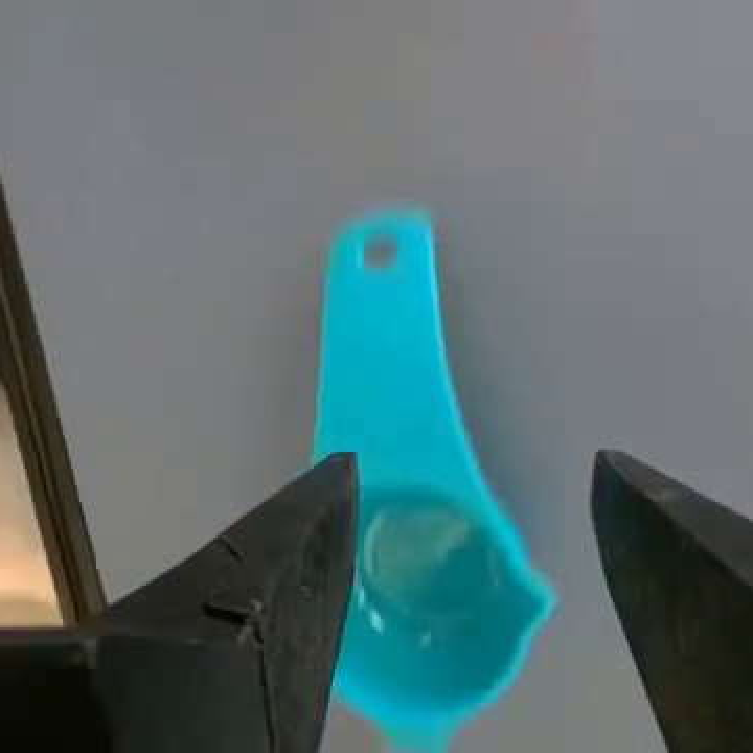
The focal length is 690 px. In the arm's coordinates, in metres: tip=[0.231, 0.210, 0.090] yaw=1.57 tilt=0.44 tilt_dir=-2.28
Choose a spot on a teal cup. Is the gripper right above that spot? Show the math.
Teal cup: pixel (417, 576)
Spot straight below the gripper: (570, 415)
Offset right in the picture ~ -0.036 m
Offset up in the picture ~ -0.042 m
Picture right, in the arm's axes = (cos(yaw), sin(yaw)) = (cos(1.57), sin(1.57)) = (0.001, 1.000)
Picture up, in the arm's axes = (-sin(yaw), cos(yaw)) = (-1.000, 0.001)
Move = offset right * picture right + offset up * picture up = -0.036 * (0.001, 1.000) + (-0.042) * (-1.000, 0.001) = (0.042, -0.036) m
Goal = tip + move = (0.231, 0.210) + (0.042, -0.036) = (0.273, 0.174) m
Distance to move = sqrt(0.042**2 + (-0.036)**2) = 0.055 m
Lined up (within 0.02 m)? 0.055 >= 0.02, so no
